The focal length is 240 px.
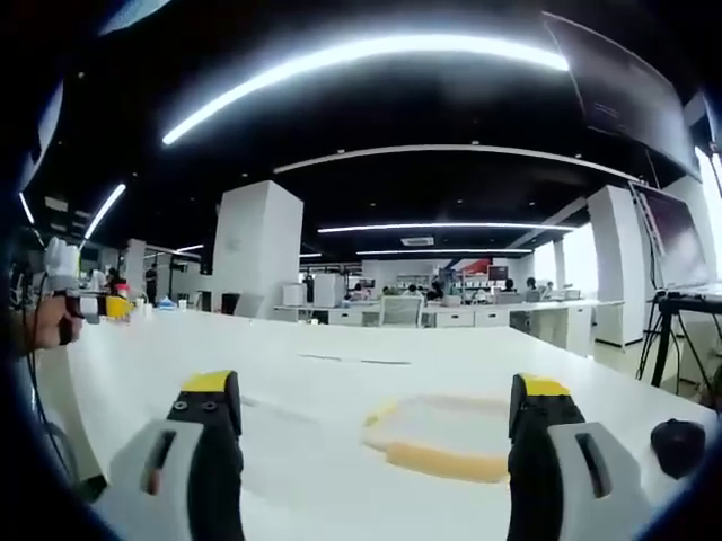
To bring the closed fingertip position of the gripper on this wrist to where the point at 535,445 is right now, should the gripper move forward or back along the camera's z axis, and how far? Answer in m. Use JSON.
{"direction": "back", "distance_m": 0.080}

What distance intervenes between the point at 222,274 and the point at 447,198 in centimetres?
392.6

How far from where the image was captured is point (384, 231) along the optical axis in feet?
16.614

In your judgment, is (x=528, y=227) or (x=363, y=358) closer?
(x=363, y=358)

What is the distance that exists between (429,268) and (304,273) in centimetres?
292.0

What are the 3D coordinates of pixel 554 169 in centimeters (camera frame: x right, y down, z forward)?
(272.1, -157.9, 253.3)

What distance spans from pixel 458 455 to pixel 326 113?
269.0 centimetres

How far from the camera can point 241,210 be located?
3.146m

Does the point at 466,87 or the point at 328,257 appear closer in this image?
the point at 466,87

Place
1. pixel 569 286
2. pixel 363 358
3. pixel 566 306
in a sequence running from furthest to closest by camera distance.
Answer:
pixel 569 286 > pixel 566 306 > pixel 363 358

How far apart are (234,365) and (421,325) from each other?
86.13 inches

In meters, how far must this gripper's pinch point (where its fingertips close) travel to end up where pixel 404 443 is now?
0.132

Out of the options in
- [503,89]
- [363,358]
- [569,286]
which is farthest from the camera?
[569,286]

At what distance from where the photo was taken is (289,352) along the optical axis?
0.617m

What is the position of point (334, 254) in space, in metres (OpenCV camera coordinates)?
(-0.893, -0.481, 5.504)

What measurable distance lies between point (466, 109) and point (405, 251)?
3.573 metres

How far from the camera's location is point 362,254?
213.47 inches

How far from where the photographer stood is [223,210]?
3.266m

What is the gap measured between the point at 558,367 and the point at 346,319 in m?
2.323

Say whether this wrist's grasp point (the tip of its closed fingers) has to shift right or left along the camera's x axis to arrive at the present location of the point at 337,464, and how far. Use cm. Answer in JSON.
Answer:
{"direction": "left", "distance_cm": 4.4}

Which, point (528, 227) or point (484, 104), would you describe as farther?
point (528, 227)

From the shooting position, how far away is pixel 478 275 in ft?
16.580

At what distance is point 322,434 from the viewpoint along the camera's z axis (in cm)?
22.5

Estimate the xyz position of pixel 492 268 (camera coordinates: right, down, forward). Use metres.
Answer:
(2.709, -0.135, 4.930)

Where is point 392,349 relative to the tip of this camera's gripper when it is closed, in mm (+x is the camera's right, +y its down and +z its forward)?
(47, 172, 566)

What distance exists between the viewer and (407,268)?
205.54 inches

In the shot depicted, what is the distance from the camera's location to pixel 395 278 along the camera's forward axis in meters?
5.238
